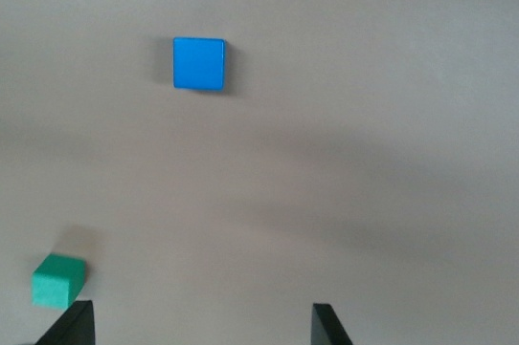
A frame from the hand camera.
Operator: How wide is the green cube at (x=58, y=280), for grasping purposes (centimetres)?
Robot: 6.5
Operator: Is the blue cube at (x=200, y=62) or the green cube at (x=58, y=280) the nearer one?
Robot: blue cube
